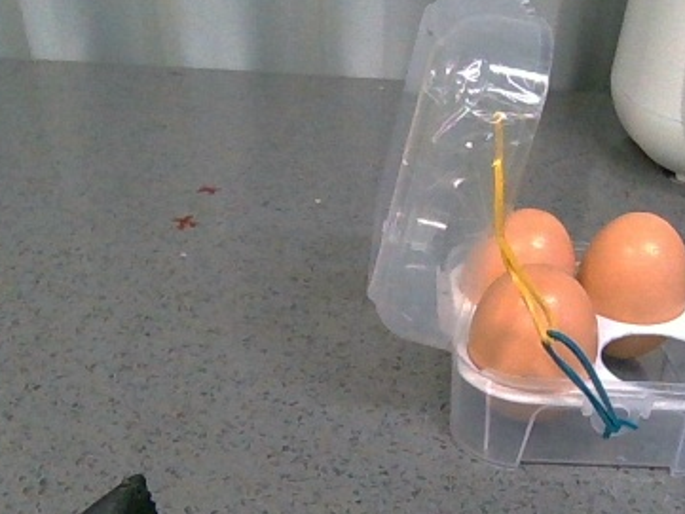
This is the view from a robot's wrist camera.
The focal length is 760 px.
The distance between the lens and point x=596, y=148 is 55.3 centimeters.
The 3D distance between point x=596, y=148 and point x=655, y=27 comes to 10.3 centimeters.
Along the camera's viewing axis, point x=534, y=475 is 23.9 centimeters out.
